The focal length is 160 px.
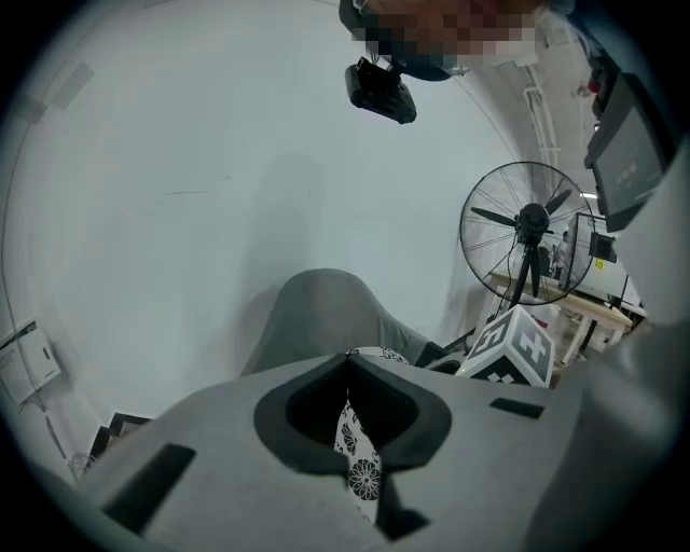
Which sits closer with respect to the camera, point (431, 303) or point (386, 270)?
point (386, 270)

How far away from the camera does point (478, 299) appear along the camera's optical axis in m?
1.283

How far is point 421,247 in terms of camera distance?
0.740m

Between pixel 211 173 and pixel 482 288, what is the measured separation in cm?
195.5

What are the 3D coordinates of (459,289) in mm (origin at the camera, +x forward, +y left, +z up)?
(1037, -824, -108)

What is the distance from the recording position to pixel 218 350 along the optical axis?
1.434 ft

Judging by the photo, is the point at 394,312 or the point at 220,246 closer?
the point at 220,246

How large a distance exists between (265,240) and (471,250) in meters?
1.055

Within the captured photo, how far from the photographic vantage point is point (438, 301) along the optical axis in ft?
3.058

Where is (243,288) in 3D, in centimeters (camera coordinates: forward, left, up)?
(44.3, 31.0, -4.2)

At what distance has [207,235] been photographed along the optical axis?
0.363 metres

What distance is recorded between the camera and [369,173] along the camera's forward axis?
1.737 feet

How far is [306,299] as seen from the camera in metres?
0.432

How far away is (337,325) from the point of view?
482 mm

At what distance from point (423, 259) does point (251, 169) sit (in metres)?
0.791

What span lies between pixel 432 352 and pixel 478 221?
0.857 metres

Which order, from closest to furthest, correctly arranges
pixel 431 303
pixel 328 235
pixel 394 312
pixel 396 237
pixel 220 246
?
pixel 220 246 < pixel 328 235 < pixel 396 237 < pixel 394 312 < pixel 431 303

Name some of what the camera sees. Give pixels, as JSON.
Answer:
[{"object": "fan", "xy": [528, 232]}, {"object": "printed fabric", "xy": [361, 475]}]
